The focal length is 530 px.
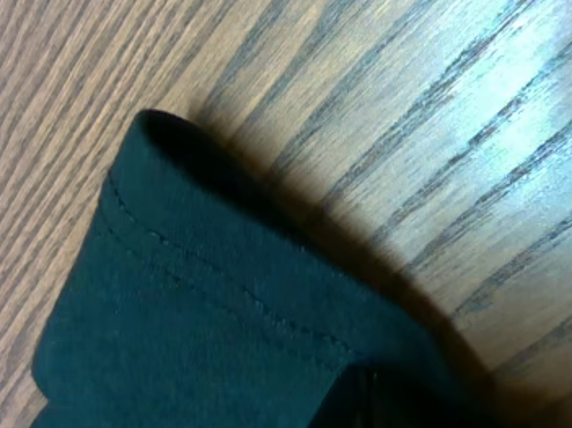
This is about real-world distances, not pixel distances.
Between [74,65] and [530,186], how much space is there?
105 millimetres

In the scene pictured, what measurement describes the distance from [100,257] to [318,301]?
59 mm

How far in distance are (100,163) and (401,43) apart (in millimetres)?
80

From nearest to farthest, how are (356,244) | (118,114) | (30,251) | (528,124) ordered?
(528,124), (356,244), (118,114), (30,251)

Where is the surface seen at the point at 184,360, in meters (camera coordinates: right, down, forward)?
(-0.022, 0.033, 0.125)

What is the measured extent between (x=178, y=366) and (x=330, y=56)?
0.257 feet

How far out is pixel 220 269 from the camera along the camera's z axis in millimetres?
113

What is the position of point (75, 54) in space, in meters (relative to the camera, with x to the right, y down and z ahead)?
(-0.047, -0.037, 0.129)

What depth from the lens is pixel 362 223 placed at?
0.095 meters

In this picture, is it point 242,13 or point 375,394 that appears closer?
point 375,394

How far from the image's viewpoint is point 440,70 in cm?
8.1

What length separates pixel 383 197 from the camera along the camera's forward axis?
0.092 meters

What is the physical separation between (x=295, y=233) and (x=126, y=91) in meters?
0.052

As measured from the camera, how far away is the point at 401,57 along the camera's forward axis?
0.085m

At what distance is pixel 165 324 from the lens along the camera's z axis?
0.126 m

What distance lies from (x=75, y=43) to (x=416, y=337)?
100 millimetres

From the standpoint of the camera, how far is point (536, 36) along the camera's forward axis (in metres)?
0.072

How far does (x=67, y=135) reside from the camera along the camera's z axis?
0.137 metres

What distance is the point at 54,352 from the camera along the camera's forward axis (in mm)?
153

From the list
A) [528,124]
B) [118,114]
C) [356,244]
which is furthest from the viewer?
[118,114]

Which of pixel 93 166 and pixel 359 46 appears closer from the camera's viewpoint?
pixel 359 46

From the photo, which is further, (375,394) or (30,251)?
(30,251)

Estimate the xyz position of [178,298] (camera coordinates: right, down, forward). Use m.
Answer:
(-0.023, 0.019, 0.121)
